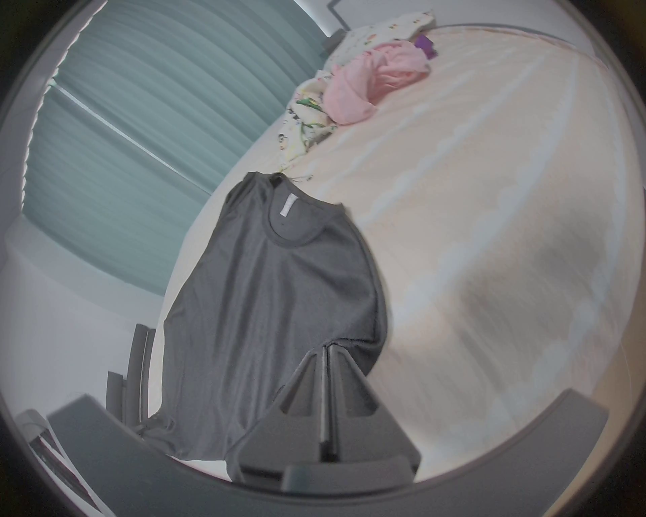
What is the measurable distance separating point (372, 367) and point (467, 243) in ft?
0.304

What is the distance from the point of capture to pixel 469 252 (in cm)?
8.3

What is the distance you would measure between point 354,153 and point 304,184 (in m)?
0.078

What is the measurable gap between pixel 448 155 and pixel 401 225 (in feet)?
0.264

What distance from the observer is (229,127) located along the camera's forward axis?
1.141 meters

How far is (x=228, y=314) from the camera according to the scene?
19.9cm

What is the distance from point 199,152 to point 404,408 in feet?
6.069

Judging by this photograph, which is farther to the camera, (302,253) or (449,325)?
(302,253)

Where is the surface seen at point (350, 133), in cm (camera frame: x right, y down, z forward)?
(4.1, -18.8, 22.7)

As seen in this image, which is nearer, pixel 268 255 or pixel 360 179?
pixel 360 179

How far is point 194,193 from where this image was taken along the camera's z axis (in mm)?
1365

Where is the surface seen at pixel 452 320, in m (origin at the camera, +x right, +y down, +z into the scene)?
(0.068, 0.033, 0.076)

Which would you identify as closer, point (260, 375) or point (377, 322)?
point (377, 322)

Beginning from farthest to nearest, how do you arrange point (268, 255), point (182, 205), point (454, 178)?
point (182, 205) → point (268, 255) → point (454, 178)

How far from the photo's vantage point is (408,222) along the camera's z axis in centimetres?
11.6

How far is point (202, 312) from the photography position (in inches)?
9.75

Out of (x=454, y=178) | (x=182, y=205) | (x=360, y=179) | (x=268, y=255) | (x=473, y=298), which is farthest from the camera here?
(x=182, y=205)

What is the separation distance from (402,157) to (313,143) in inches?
7.66

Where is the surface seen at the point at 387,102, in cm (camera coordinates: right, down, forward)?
(10.4, -25.3, 21.3)

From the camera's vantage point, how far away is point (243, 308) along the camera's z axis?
17.9cm

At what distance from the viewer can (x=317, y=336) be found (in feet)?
0.360

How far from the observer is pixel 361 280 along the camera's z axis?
0.114 m

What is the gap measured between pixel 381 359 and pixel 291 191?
0.742ft
